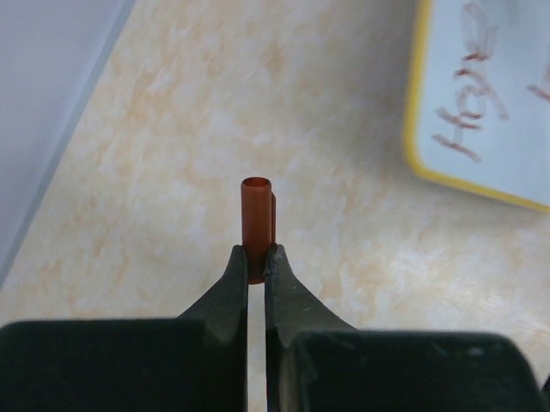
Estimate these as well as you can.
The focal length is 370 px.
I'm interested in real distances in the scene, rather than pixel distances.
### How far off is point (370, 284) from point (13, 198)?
542 mm

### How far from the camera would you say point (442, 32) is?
250 mm

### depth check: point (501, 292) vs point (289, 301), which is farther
Point (501, 292)

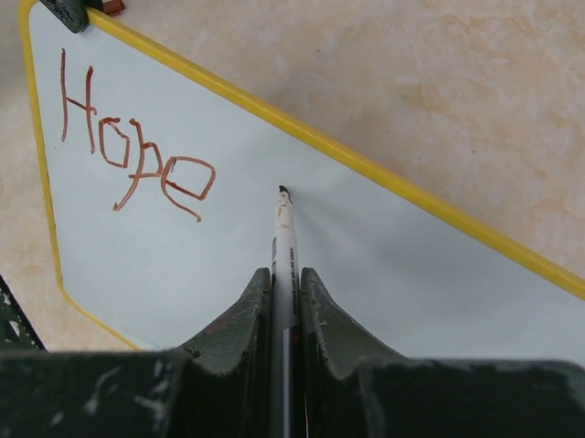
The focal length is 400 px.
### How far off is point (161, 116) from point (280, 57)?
247 mm

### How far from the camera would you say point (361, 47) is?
406 mm

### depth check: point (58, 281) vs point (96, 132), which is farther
Point (58, 281)

